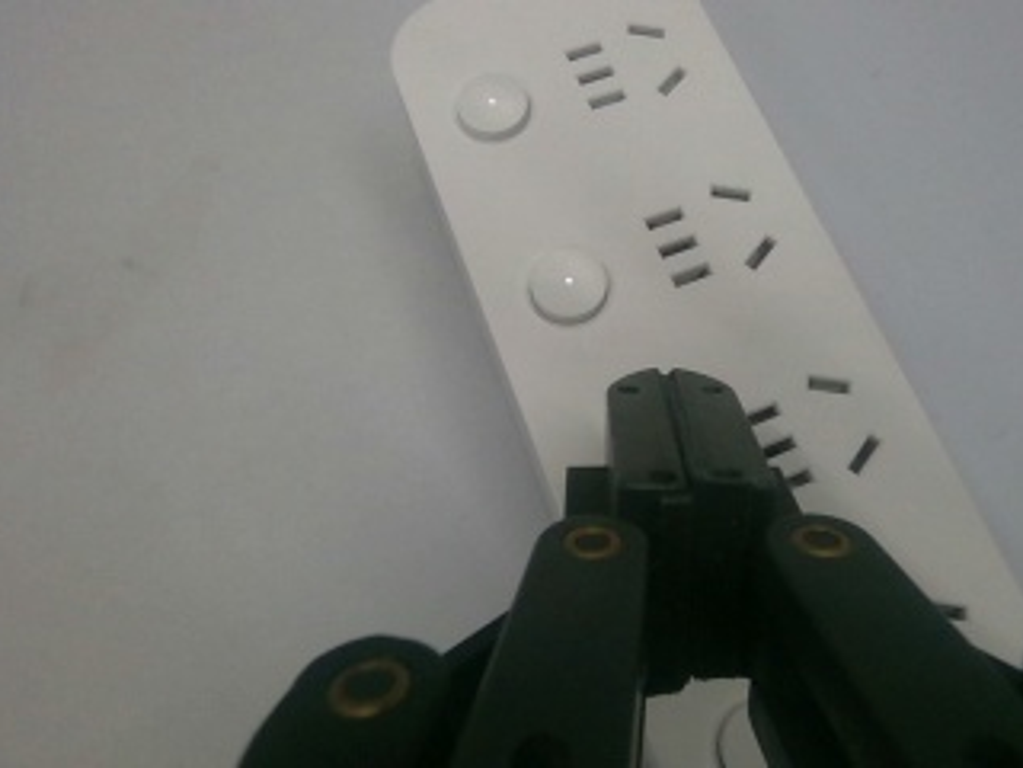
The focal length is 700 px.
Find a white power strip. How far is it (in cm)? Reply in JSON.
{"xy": [650, 257], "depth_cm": 12.9}
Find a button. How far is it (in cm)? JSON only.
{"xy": [493, 100], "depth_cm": 13.7}
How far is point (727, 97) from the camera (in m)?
0.14
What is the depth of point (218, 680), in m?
0.14
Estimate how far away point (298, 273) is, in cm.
16.1
